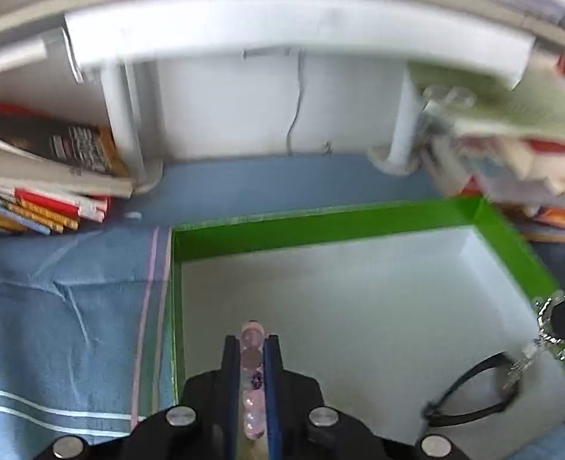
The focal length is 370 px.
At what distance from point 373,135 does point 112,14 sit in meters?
0.45

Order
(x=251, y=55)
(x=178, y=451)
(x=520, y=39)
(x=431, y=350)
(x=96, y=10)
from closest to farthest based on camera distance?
(x=178, y=451), (x=96, y=10), (x=520, y=39), (x=431, y=350), (x=251, y=55)

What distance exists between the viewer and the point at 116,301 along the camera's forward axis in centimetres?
28.6

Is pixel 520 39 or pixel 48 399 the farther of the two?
pixel 48 399

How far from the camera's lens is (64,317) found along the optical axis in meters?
0.27

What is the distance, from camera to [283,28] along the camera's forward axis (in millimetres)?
146

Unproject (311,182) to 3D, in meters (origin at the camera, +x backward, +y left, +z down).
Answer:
(-0.450, -0.037, -0.059)

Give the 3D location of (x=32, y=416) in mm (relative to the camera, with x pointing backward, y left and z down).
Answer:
(-195, 181, 135)

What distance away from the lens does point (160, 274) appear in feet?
1.02

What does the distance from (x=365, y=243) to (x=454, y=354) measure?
0.12 metres

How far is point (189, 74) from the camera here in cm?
42.0

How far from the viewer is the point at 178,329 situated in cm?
20.6

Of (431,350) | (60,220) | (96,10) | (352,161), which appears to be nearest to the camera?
(96,10)

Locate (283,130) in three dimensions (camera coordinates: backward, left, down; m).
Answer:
(-0.496, -0.003, -0.138)

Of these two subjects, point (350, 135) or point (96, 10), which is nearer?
point (96, 10)

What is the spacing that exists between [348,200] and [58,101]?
39.1 cm

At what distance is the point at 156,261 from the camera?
321mm

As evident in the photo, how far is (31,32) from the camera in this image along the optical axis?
131 millimetres

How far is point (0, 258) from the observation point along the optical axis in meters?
0.31

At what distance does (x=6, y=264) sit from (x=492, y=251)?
0.48 meters

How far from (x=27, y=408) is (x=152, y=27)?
10.48 inches

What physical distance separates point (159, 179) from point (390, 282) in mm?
299

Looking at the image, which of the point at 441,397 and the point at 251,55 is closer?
the point at 441,397
